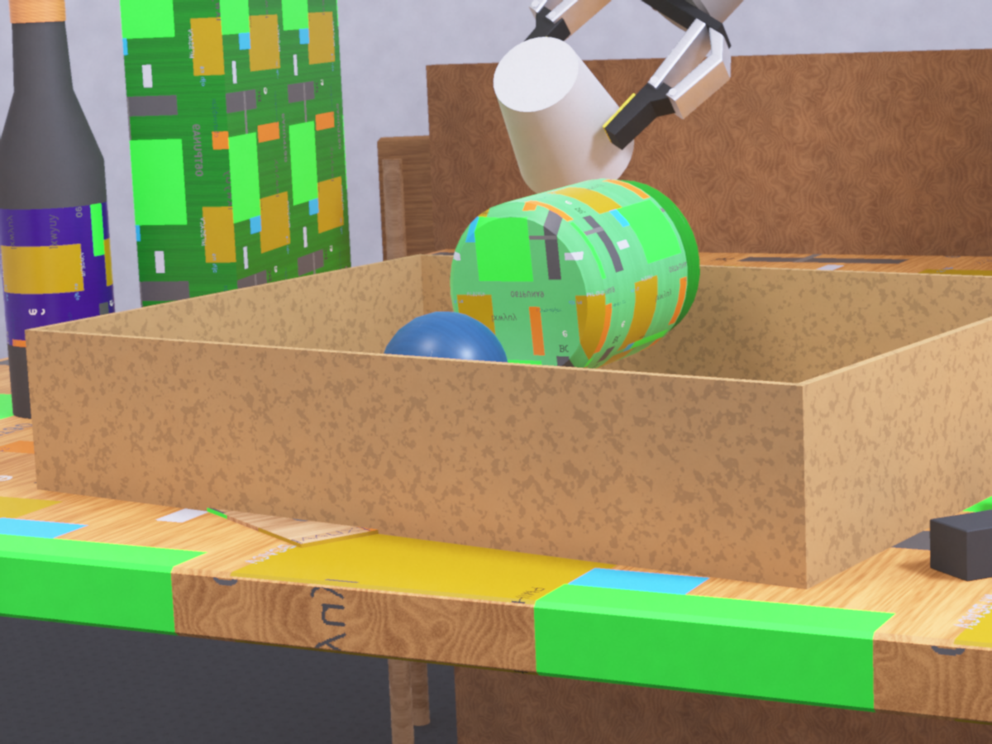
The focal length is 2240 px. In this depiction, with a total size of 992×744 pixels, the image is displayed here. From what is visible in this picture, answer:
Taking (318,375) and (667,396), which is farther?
(318,375)

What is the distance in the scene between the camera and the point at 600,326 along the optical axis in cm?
102.5

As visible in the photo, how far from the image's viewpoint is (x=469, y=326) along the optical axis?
959 mm

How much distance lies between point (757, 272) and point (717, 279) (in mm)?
24

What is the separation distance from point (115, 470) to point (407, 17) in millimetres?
3407

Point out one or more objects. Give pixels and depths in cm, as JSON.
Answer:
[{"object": "cup", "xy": [556, 116], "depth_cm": 126.7}, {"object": "jar", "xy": [578, 273], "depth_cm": 102.0}]

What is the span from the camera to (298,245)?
1342 millimetres

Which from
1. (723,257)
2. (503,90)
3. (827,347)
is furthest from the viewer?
(723,257)

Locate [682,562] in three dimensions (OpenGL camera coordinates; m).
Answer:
(0.070, -0.072, -0.843)

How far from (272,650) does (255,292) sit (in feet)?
8.450

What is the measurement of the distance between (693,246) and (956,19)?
339.0 cm

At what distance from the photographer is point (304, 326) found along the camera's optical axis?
1.188 m

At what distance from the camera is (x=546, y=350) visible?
3.411 ft

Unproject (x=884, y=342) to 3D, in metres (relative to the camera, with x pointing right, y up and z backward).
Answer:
(0.192, 0.014, -1.108)

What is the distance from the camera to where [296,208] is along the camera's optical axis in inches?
52.74

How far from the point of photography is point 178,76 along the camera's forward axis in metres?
1.232

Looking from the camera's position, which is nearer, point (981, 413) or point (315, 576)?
point (315, 576)

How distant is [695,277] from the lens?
109.4cm
